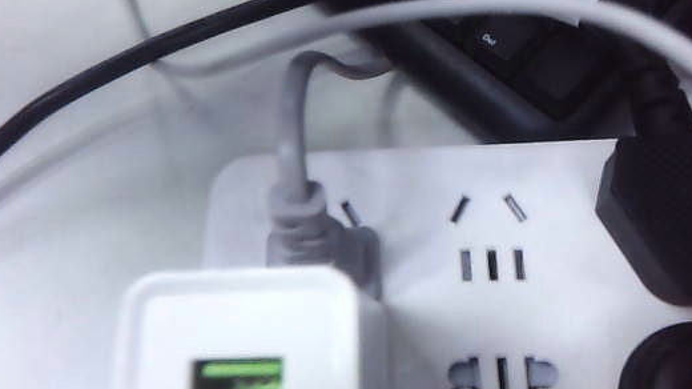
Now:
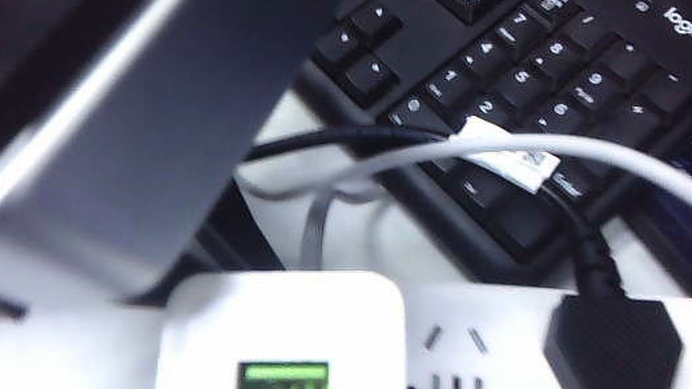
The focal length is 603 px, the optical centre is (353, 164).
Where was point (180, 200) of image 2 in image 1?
moved
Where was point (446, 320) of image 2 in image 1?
[475, 188]
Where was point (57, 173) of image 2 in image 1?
out of view
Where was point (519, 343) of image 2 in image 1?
[564, 206]
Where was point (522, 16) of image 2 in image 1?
out of view
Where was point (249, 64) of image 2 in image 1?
moved
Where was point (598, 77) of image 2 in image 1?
out of view
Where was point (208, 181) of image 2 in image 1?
moved
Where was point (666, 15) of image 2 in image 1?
out of view
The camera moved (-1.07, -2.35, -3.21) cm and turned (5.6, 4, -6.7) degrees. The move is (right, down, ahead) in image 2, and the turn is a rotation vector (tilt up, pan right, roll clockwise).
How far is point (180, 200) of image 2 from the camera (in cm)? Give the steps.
In image 1: it moved, so can't triangulate
Depth ≈ 6.5 cm
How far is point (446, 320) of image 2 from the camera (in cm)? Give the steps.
In image 1: (475, 188)
Lens distortion: small
Corrected for the turn = (475, 188) rotated by (-5.6, -4, 6.7) degrees = (426, 258)
Shift in y = 258 - 320 = -62 px
Pixels from centre = 258 - 164 = 94 px
Depth = (focal length × move down - pixels from centre × move ahead) / shift = (603 × (-2.35) - 94 × (-3.21)) / (-62) = (-1417.05 - (-301.74)) / (-62) = -1115.31 / (-62) = 18.0 cm
